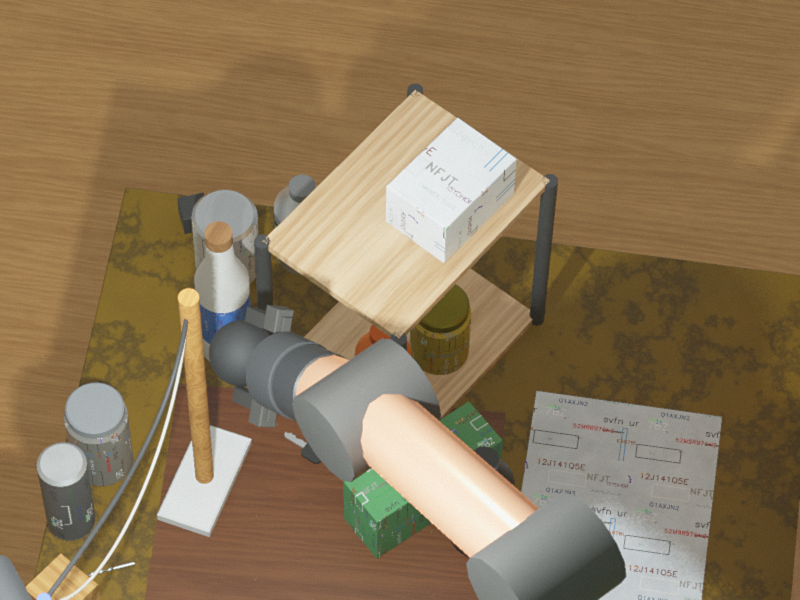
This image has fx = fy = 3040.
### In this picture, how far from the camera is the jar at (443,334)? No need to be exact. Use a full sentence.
The z-distance from the camera to the jar at (443,334) is 11 feet.

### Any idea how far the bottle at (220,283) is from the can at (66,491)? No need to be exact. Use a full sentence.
Taking depth into account, the bottle at (220,283) and the can at (66,491) are 1 foot apart.

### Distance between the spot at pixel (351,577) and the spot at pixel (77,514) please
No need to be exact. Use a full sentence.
The spot at pixel (351,577) and the spot at pixel (77,514) are 1 foot apart.

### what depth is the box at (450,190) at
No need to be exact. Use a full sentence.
Looking through the camera, the box at (450,190) is about 10 feet away.

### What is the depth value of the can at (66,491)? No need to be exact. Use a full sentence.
The z-distance from the camera to the can at (66,491) is 11 feet.

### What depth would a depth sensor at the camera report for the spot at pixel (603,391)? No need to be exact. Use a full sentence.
Seen from the camera, the spot at pixel (603,391) lies at a depth of 11 feet.

